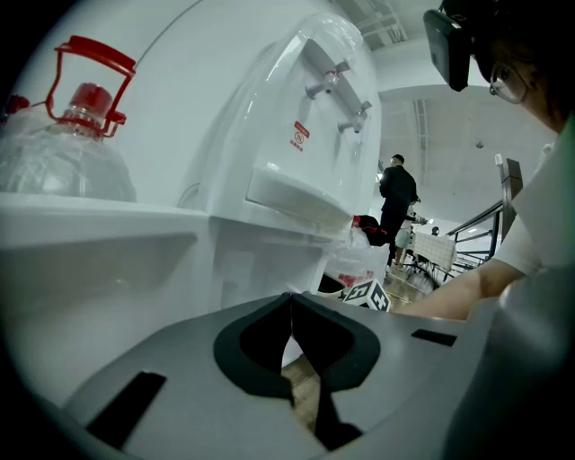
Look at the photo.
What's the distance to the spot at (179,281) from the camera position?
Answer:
It's about 9.9 centimeters away.
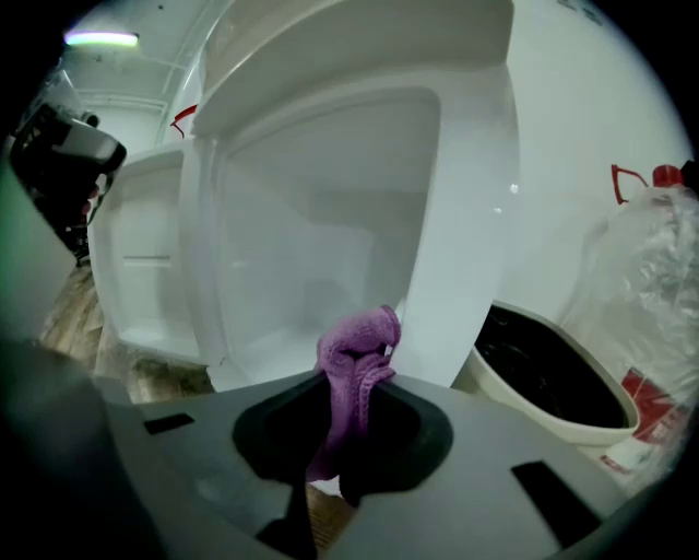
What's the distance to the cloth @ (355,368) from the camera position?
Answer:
It's about 8.9 centimeters away.
